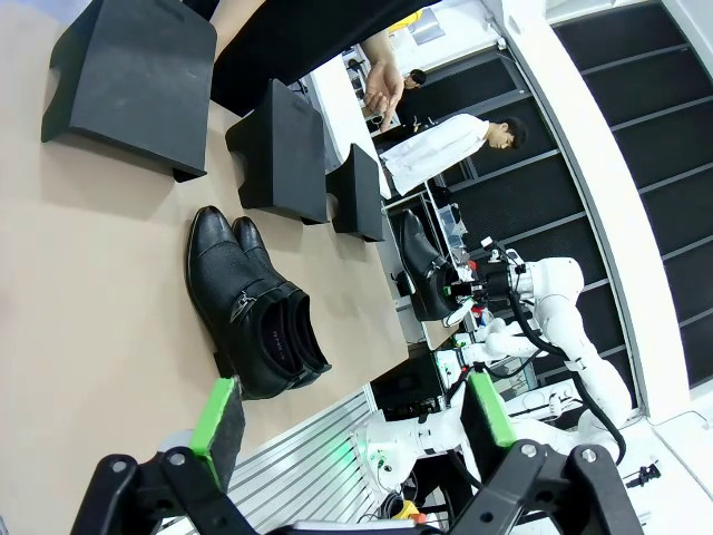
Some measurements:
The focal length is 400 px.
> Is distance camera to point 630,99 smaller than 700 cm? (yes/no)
yes
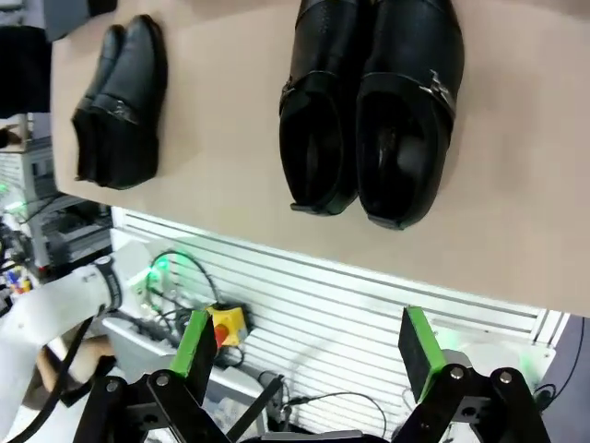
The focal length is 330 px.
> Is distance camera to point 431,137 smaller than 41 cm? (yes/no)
yes
